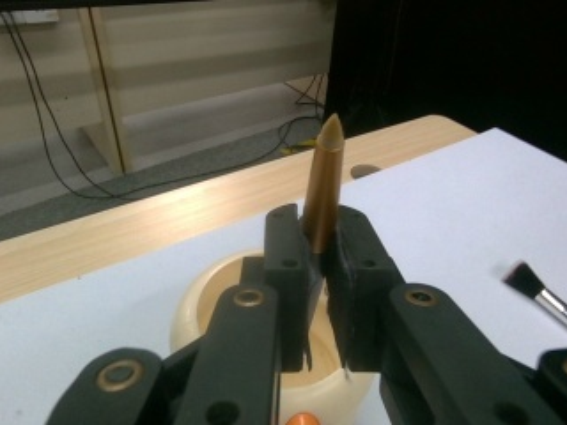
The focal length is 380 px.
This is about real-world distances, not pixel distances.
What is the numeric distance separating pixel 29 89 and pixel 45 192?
40.0 cm

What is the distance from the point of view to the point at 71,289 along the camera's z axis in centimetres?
29.5

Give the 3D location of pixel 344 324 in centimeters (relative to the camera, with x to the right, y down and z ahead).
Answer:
(1.3, 2.4, 8.2)

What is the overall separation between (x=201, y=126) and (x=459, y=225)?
5.076 feet

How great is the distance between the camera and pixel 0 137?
1150mm

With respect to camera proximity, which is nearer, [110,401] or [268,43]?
[110,401]

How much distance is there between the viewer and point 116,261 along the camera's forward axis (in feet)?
1.140

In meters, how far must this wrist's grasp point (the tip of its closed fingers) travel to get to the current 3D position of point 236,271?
0.104

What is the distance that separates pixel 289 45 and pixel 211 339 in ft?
5.889

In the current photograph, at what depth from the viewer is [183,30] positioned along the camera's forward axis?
135.5 cm

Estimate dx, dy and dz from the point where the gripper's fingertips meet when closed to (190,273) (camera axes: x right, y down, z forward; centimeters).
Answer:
(-8.6, 4.5, 20.6)

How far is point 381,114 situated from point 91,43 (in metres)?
1.091

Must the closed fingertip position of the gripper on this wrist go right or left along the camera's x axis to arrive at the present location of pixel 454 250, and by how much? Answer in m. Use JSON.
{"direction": "right", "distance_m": 0.157}

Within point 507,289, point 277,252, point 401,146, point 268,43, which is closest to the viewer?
point 277,252

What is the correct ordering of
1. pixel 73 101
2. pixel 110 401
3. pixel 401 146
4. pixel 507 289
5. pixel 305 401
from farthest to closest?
pixel 73 101 → pixel 401 146 → pixel 507 289 → pixel 305 401 → pixel 110 401

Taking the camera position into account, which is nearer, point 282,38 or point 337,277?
point 337,277

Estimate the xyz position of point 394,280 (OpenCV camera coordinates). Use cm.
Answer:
(2.2, 1.4, 7.7)

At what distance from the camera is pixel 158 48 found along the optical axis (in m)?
1.332

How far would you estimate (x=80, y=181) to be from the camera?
144.3 centimetres

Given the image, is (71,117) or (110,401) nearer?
(110,401)

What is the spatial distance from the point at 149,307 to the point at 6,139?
1.194 m

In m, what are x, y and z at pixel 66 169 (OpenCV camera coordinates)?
(-0.803, -0.160, 1.394)

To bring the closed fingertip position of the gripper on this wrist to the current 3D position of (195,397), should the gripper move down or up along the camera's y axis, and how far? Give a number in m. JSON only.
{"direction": "down", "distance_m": 0.018}

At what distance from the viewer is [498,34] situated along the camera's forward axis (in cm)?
110.4

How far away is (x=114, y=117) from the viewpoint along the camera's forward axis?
4.436ft

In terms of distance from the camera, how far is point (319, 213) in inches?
3.61

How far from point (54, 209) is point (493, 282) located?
4.658 feet
